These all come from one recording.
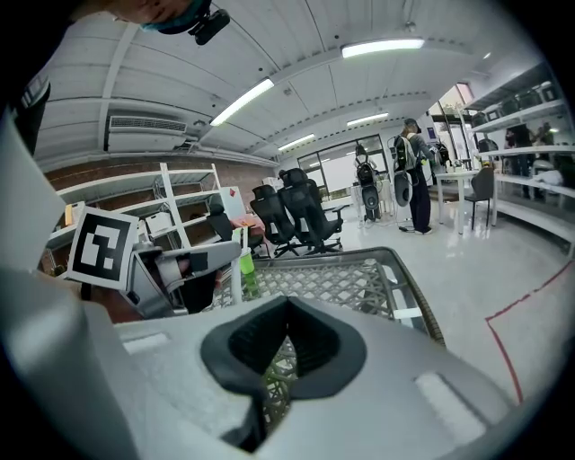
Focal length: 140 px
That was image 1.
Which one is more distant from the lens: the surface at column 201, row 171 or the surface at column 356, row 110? The surface at column 356, row 110
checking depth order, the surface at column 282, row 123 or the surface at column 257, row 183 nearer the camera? The surface at column 282, row 123
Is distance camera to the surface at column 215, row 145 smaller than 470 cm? Yes
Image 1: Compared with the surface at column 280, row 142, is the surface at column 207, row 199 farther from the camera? No
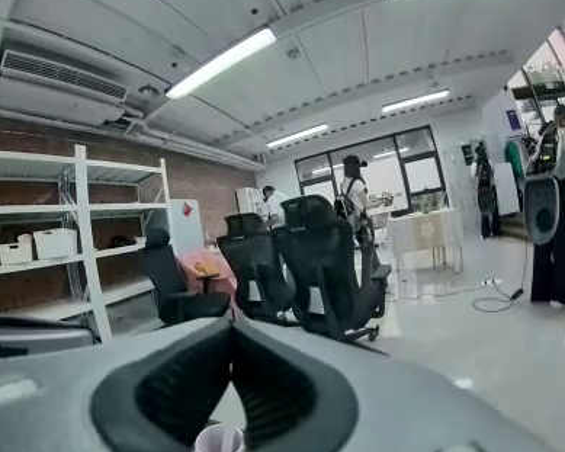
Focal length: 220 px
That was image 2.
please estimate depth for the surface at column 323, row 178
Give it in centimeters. 496 cm
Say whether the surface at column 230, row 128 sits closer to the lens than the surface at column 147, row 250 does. No
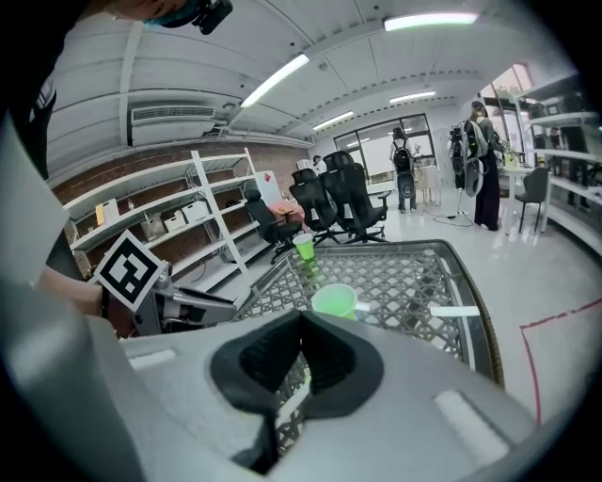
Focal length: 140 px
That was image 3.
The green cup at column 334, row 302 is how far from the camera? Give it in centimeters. 24 cm
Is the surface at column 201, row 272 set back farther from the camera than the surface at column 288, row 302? Yes
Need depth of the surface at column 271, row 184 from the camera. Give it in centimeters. 285 cm
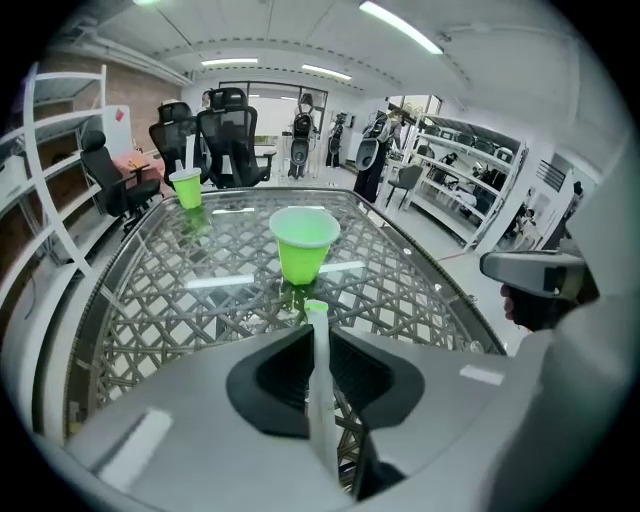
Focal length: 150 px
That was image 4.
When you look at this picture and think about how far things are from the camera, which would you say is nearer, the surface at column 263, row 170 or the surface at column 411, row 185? The surface at column 263, row 170
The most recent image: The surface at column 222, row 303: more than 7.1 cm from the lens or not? Yes
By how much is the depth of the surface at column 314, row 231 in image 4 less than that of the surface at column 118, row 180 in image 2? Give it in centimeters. 203 cm
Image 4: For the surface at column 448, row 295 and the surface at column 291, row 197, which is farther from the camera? The surface at column 291, row 197
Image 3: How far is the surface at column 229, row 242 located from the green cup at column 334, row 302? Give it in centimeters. 215 cm
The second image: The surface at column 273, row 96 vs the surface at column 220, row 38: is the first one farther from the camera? Yes
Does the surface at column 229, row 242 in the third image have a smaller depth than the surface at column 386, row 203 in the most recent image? Yes
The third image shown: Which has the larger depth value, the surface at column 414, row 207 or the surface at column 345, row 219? The surface at column 414, row 207
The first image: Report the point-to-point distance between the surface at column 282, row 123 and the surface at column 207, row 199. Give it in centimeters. 274 cm
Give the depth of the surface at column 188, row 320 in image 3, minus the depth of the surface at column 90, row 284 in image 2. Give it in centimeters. -122 cm
